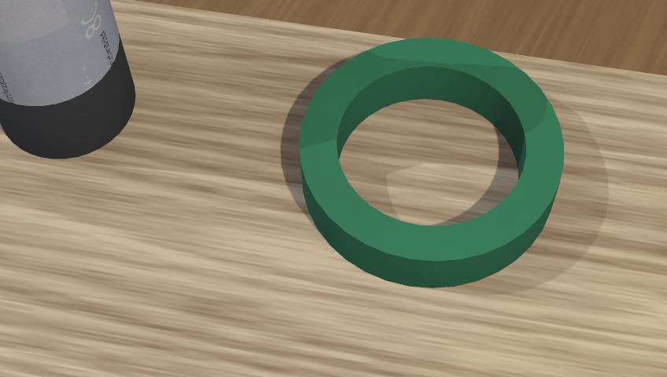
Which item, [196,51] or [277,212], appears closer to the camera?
[277,212]

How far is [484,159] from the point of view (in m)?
0.469

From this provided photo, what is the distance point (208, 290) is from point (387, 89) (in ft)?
0.376

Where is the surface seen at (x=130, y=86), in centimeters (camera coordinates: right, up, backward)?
(-8.7, 4.4, -47.8)

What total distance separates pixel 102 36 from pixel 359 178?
0.393 ft

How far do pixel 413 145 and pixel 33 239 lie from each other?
0.534 ft

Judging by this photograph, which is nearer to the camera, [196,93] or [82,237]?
[82,237]

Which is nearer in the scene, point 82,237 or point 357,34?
point 82,237

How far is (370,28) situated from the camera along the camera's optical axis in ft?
2.715

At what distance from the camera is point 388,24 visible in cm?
82.9

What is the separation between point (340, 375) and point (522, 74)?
0.147m

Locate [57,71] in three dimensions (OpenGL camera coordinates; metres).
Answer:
(-0.105, 0.045, -0.423)

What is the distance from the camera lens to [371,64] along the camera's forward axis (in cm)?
46.5

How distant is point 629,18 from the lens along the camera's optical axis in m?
0.829

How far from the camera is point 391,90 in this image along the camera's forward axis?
47.4cm

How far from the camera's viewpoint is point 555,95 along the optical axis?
485mm

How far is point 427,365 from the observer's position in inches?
16.65

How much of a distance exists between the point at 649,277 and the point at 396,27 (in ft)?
1.396

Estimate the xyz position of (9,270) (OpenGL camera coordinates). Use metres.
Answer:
(-0.131, -0.033, -0.446)

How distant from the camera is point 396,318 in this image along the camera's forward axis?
1.421ft

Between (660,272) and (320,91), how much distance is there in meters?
0.155
